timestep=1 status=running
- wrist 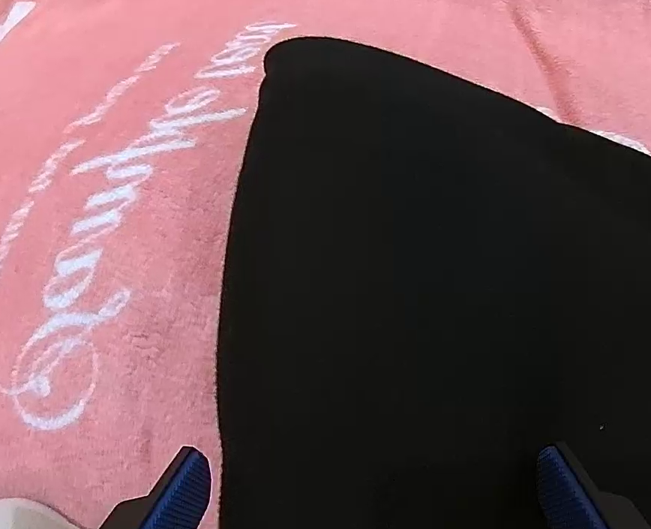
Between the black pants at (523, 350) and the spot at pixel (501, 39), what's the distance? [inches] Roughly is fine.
13 inches.
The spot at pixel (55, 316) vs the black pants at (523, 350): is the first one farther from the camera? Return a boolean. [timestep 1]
True
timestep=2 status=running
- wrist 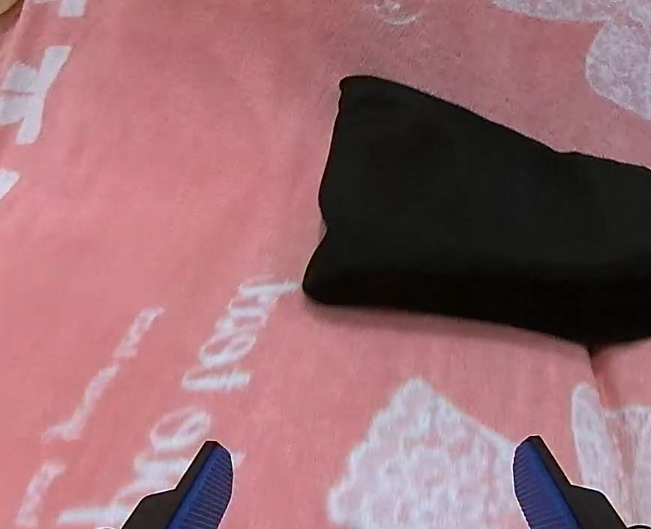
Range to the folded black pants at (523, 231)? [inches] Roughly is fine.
10 inches.
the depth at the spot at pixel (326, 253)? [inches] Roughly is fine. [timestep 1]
6 inches.
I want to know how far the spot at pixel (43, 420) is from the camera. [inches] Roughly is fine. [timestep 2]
8 inches.
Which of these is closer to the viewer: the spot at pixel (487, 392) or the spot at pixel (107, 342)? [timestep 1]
The spot at pixel (487, 392).
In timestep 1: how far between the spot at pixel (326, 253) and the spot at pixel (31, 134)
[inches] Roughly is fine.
9 inches.
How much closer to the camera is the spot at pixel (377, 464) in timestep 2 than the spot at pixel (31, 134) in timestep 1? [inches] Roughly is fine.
2 inches.
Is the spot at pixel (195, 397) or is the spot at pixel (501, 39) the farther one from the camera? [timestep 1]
The spot at pixel (501, 39).
